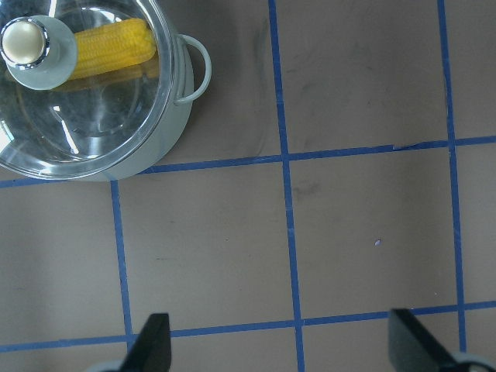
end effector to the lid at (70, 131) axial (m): 0.30
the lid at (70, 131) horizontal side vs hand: left
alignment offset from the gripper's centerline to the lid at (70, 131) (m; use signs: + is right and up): (-0.24, 0.10)
